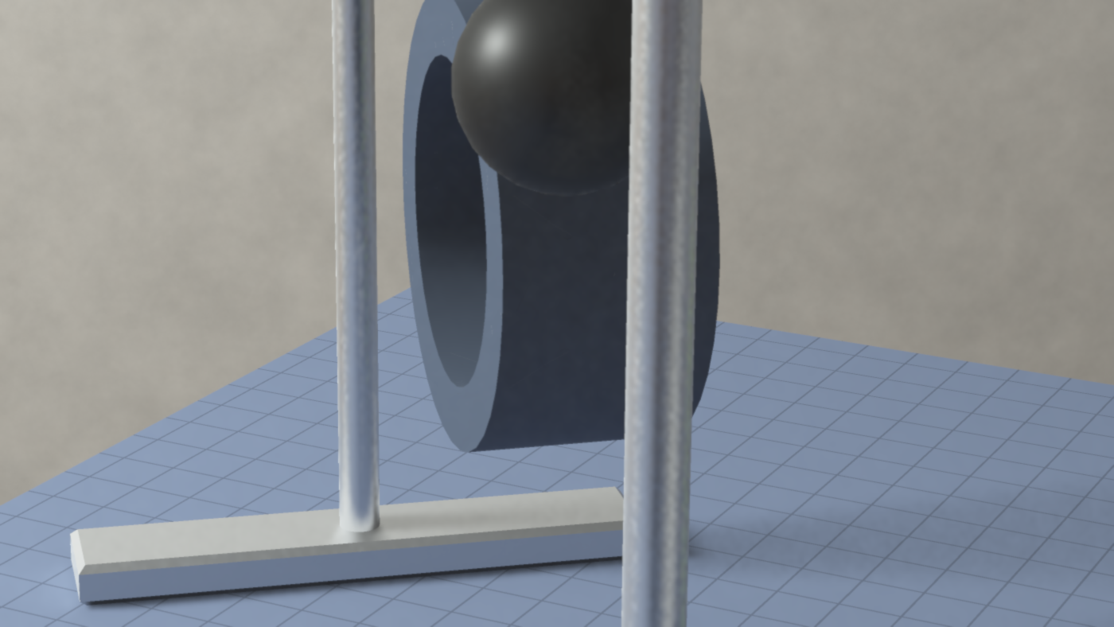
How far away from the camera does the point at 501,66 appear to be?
0.52 metres

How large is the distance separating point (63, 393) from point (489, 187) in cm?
239.5

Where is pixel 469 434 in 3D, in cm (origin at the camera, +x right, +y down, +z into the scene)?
(-2.0, 2.7, 64.8)

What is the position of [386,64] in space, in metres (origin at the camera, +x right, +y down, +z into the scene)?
(-0.172, -0.251, 2.886)

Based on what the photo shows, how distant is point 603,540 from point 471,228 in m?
0.15

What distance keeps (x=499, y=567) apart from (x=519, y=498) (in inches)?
1.13

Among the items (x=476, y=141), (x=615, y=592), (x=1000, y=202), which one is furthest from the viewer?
(x=1000, y=202)

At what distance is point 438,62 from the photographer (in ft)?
2.17

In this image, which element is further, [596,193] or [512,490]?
[512,490]

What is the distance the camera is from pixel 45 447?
2966mm

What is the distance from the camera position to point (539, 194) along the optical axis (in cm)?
60.4

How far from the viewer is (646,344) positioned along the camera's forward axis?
18.68 inches

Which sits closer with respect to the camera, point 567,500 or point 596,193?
point 596,193

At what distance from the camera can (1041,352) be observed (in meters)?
3.07

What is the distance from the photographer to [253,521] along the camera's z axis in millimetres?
811

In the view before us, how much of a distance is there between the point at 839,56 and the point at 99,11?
0.75 meters

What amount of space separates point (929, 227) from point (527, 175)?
2519mm

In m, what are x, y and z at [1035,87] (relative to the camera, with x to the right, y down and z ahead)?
(0.498, -0.235, 2.979)

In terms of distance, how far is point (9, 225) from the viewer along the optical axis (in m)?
2.89

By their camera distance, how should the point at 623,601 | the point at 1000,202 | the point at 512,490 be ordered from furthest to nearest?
the point at 1000,202 → the point at 512,490 → the point at 623,601

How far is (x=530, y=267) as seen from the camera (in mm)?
605

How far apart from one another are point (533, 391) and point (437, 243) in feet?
0.27

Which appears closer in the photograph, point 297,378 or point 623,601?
point 623,601
